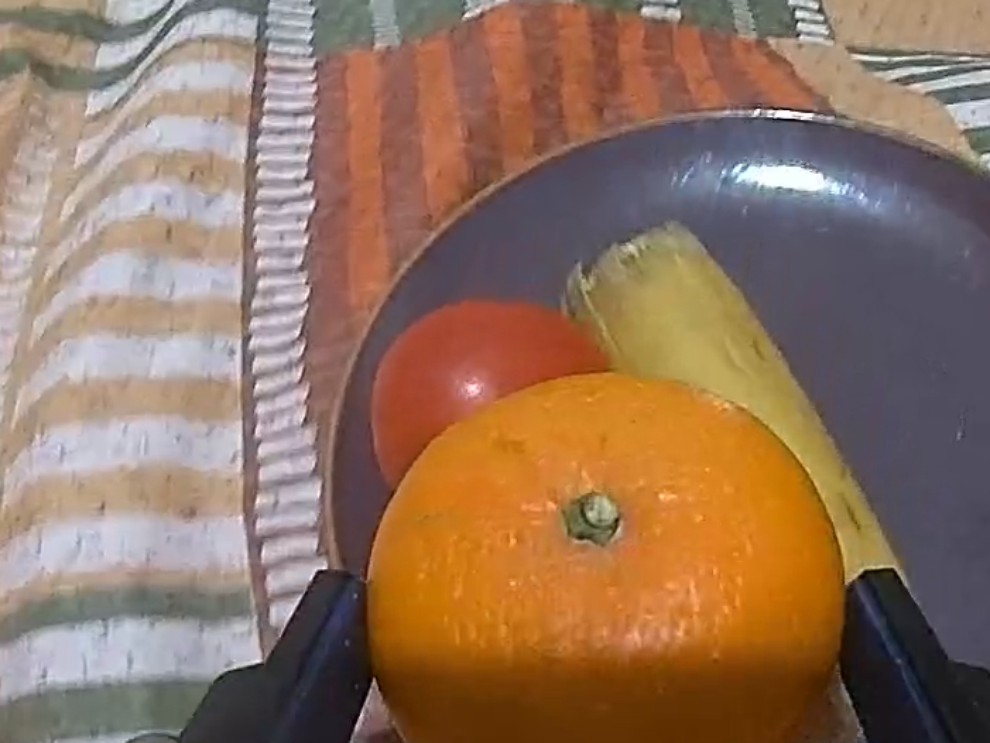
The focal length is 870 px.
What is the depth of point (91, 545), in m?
0.161
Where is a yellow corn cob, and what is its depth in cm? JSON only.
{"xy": [667, 314], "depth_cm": 17.3}
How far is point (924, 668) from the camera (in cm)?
9.0
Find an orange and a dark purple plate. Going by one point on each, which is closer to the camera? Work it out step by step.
Orange: at (605, 582), depth: about 9.7 cm
Dark purple plate: at (934, 314), depth: about 21.0 cm
Comparison: 9.7 < 21.0
Closer: orange
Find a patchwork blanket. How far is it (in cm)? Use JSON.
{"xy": [47, 180], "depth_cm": 23.7}
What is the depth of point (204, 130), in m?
0.229
